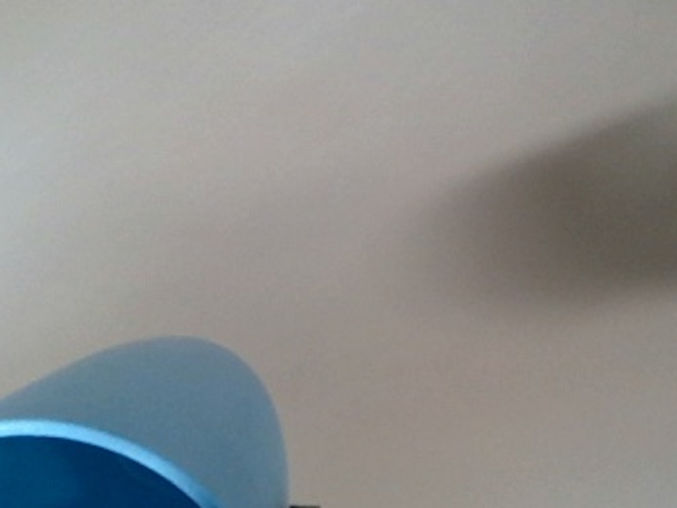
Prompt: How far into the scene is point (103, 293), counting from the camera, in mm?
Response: 463 millimetres

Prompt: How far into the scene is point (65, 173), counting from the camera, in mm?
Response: 434 millimetres

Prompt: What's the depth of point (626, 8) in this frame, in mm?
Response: 286 millimetres

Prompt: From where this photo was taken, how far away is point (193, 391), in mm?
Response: 152 millimetres

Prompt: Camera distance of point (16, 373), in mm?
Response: 537 millimetres

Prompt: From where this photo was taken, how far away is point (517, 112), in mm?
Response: 319 millimetres

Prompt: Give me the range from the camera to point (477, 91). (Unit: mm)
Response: 321 millimetres

